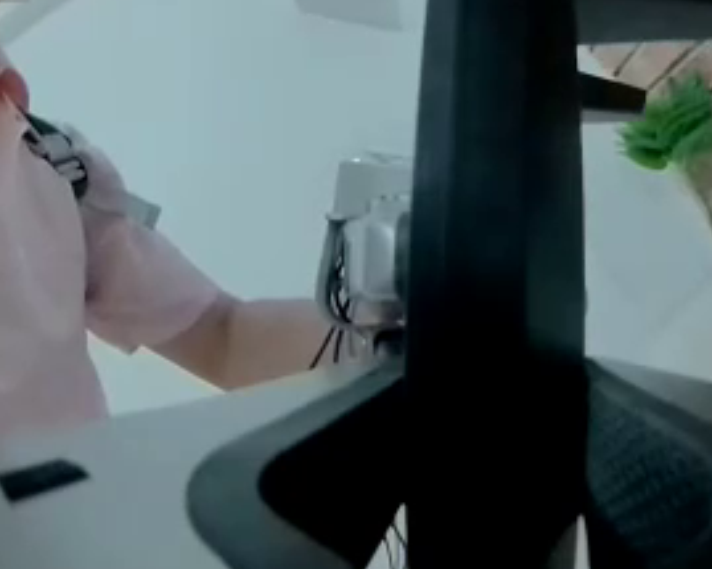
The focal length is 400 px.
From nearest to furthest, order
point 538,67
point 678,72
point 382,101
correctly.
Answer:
point 538,67 < point 678,72 < point 382,101

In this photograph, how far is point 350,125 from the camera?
718mm

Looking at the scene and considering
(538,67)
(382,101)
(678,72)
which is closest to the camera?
(538,67)

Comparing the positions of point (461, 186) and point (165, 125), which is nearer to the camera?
point (461, 186)

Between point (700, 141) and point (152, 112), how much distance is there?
3.232 feet

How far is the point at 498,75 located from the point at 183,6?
103.1cm

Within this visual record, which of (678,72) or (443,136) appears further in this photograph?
(678,72)

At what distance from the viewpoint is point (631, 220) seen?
0.480 m

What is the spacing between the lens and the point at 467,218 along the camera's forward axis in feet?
0.289

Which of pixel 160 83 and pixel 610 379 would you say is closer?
pixel 610 379

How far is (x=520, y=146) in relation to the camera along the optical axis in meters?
0.083

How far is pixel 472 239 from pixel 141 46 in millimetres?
1043

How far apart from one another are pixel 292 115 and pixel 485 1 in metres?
0.728

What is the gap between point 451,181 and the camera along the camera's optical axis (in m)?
0.087

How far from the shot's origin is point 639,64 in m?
0.399

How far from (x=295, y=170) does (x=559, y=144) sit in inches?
27.42

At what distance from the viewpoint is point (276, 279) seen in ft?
2.421

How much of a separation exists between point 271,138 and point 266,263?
0.232 metres

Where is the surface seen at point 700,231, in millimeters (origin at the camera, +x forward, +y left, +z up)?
(452, -503, 47)

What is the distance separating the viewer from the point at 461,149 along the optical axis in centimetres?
8.6

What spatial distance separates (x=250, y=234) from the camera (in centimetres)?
75.1

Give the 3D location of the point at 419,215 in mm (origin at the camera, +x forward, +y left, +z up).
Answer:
(92, -14, 16)

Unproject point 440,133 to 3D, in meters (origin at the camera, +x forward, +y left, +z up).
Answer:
(0.087, -0.019, 0.035)
